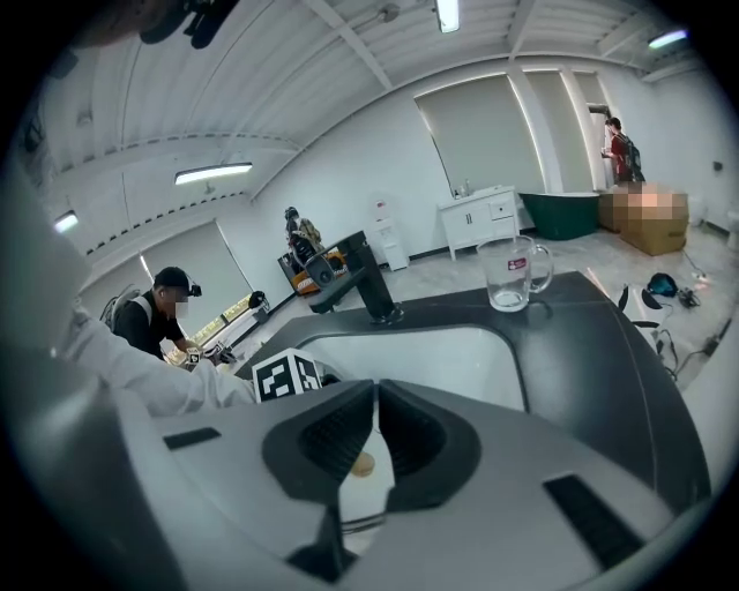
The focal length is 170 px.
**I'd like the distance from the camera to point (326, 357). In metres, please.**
Maybe 0.404 m.

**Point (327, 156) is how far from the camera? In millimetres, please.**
2444 mm or so.

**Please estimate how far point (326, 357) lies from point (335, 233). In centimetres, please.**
My estimate is 313.6 cm.

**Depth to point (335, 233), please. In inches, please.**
Roughly 125.1 in.

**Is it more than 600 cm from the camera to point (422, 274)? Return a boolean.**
false

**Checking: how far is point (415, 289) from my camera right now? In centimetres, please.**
Estimated at 207.2 cm.

